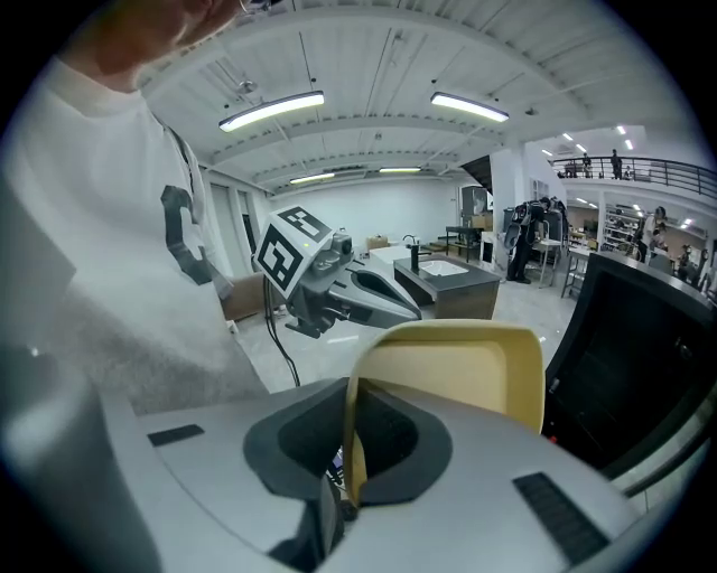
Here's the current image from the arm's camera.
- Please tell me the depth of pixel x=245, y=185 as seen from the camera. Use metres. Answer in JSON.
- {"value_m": 3.16}
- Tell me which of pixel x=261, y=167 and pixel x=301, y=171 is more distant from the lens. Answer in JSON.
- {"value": "pixel x=301, y=171"}
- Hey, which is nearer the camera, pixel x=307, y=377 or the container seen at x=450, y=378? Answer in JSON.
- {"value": "container seen at x=450, y=378"}
